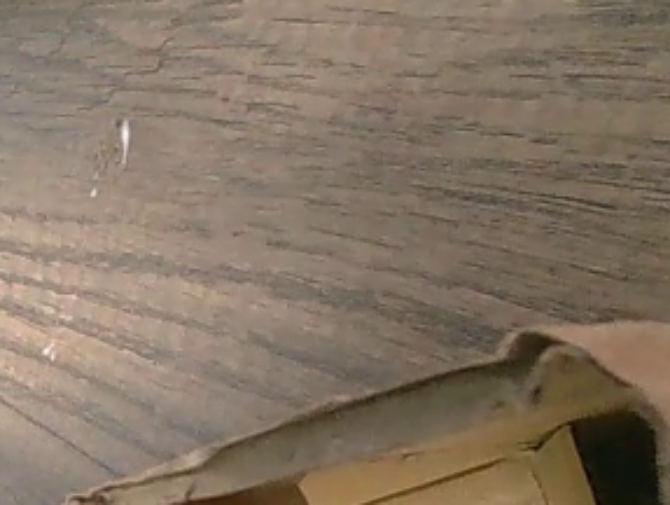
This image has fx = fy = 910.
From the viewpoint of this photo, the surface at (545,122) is 15.7 cm away.
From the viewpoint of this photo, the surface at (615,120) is 15.0 cm away.
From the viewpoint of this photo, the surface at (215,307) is 20.4 cm away.
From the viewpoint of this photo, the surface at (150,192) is 22.1 cm away.
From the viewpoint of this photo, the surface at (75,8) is 24.6 cm away.
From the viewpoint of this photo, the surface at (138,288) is 22.2 cm away.
